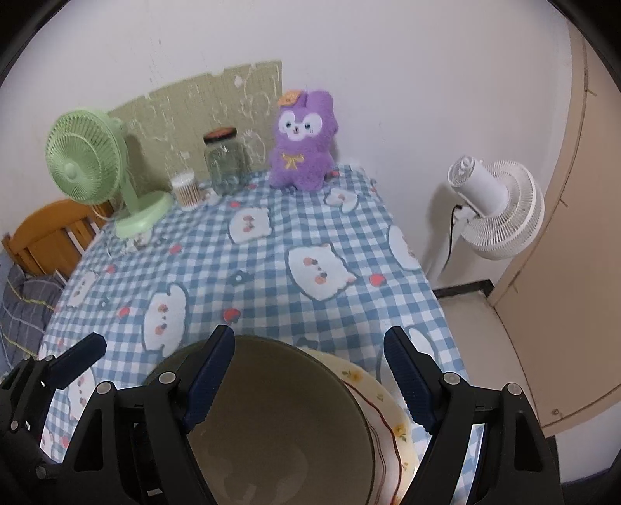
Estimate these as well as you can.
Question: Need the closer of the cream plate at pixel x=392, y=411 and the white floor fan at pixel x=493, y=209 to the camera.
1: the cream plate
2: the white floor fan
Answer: 1: the cream plate

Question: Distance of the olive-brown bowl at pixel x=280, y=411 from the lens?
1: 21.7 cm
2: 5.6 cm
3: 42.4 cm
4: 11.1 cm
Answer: 4: 11.1 cm

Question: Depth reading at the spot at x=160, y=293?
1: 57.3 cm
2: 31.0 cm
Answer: 2: 31.0 cm

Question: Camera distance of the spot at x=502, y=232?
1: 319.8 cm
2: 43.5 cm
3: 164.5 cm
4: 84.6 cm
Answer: 2: 43.5 cm

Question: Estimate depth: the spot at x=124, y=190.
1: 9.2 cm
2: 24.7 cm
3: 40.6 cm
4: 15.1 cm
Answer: 3: 40.6 cm

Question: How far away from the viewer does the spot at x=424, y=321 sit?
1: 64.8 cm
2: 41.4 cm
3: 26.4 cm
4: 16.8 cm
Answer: 3: 26.4 cm

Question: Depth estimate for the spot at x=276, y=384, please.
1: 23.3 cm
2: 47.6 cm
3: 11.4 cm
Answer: 3: 11.4 cm

